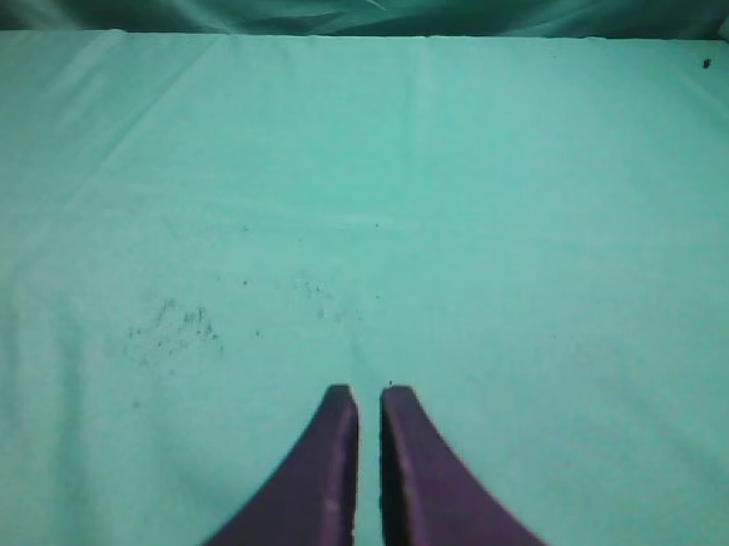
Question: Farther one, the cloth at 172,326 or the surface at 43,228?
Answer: the surface at 43,228

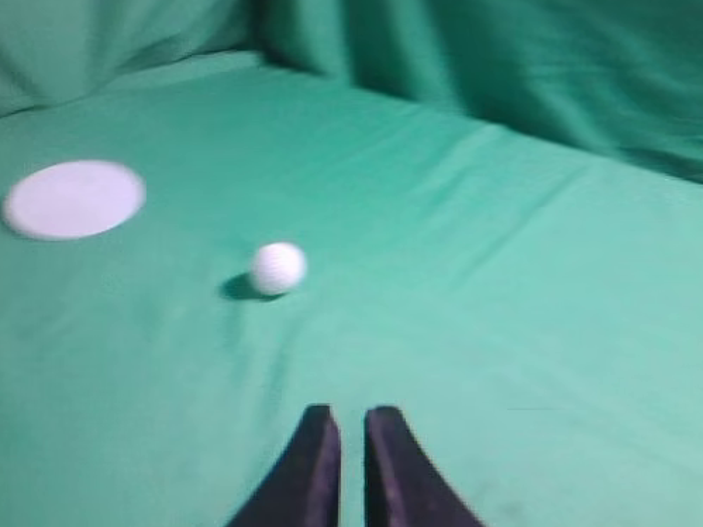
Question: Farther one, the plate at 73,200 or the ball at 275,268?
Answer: the plate

